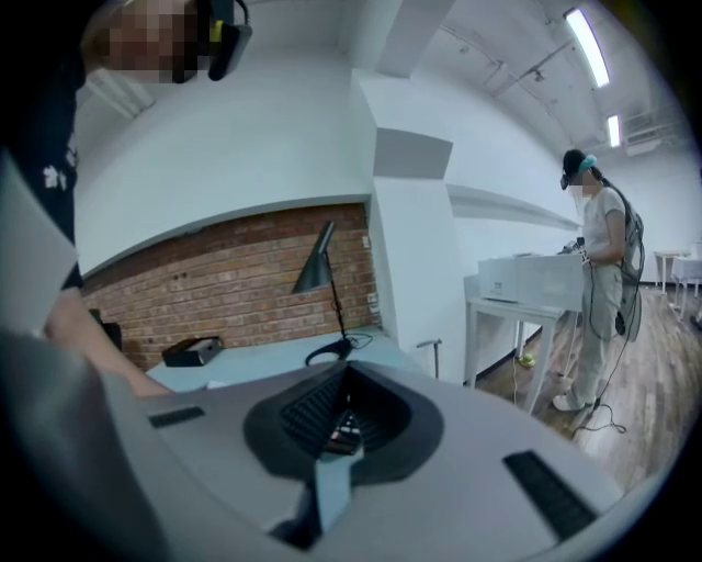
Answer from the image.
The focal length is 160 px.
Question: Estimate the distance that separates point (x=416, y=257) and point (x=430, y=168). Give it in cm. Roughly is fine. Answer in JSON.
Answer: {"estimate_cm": 46}

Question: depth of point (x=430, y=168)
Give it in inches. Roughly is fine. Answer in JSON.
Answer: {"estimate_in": 27}

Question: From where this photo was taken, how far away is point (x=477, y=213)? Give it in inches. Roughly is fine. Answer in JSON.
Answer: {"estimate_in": 41}

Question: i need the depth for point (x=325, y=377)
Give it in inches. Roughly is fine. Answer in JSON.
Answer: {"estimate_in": 3}

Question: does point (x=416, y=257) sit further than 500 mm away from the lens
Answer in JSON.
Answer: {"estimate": true}

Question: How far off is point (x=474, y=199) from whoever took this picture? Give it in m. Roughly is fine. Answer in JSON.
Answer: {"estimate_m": 0.98}

